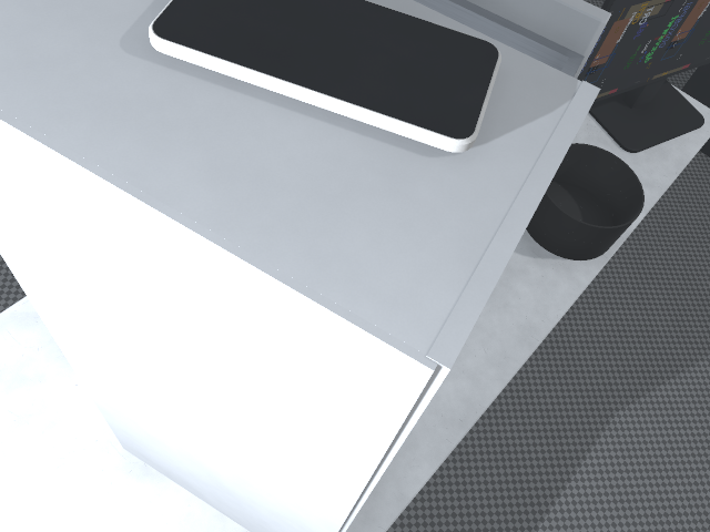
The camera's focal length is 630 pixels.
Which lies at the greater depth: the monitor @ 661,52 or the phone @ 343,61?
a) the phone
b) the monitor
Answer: b
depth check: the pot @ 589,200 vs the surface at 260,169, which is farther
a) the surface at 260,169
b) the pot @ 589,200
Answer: b
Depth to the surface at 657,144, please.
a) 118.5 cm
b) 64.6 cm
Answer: a
